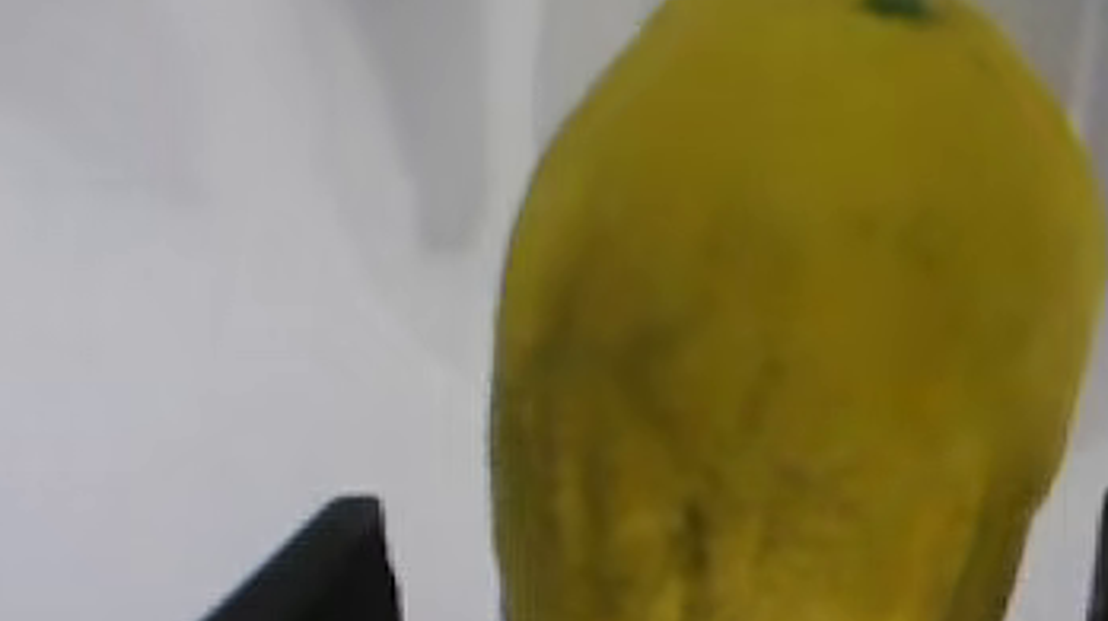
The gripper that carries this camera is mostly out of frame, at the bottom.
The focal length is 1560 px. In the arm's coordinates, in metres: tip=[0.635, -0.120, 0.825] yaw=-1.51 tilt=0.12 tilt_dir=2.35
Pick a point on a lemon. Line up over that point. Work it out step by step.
Lemon: at (788, 380)
Going straight down, the gripper lands at: (734, 601)
Gap right in the image ≈ 0.004 m
Gap up in the image ≈ 0.028 m
Image right, in the arm's axes = (cos(yaw), sin(yaw)) = (cos(-1.51), sin(-1.51)) = (0.061, -0.998)
Image up, in the arm's axes = (-sin(yaw), cos(yaw)) = (0.998, 0.061)
Move = gap right × image right + gap up × image up = 0.004 × (0.061, -0.998) + 0.028 × (0.998, 0.061) = (0.028, -0.002) m
Target = tip + move = (0.635, -0.120) + (0.028, -0.002) = (0.663, -0.122) m
Length of the move = √(0.028² + (-0.002)²) = 0.028 m
Already lined up (within 0.02 m)? 0.028 ≥ 0.02, so no
